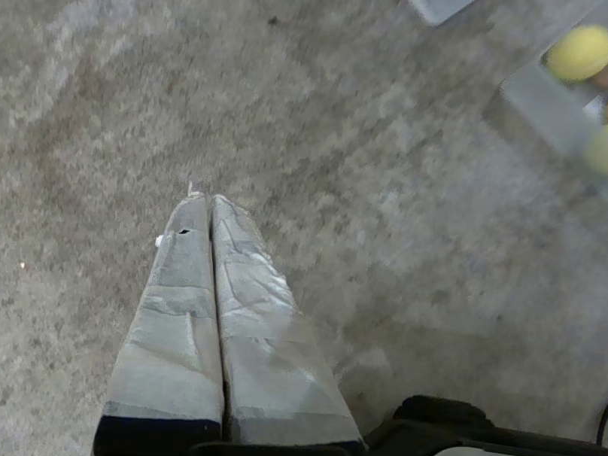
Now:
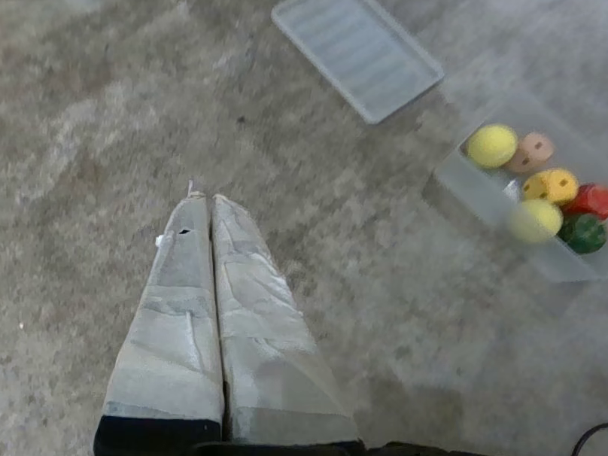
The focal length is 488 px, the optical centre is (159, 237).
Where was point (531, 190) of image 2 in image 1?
out of view
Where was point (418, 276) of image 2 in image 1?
[466, 211]
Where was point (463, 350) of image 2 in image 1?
[507, 294]
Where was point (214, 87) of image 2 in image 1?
out of view
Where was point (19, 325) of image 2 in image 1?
[20, 264]
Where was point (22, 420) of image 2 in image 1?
[28, 363]
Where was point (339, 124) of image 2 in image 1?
[392, 26]
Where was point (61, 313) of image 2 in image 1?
[65, 251]
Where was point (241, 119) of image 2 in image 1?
[272, 20]
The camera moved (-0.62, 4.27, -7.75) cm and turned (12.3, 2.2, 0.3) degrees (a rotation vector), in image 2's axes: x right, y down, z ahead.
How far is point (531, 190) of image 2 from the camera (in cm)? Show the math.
In image 1: out of view, so can't triangulate
Depth ≈ 73.3 cm
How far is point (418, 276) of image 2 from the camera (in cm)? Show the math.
In image 1: (466, 211)
Lens distortion: small
With the camera's turn undone = (466, 211) rotated by (-12.3, -2.2, -0.3) degrees = (444, 314)
Disparity in y = 314 − 276 = 38 px
Pixels from centre = 314 − 237 = 77 px
Depth = (focal length × move down − pixels from centre × move ahead) / disparity = (488 × 4.27 − 77 × (-7.75)) / 38 = (2083.76 − (-596.75)) / 38 = 2680.51 / 38 = 70.5 cm
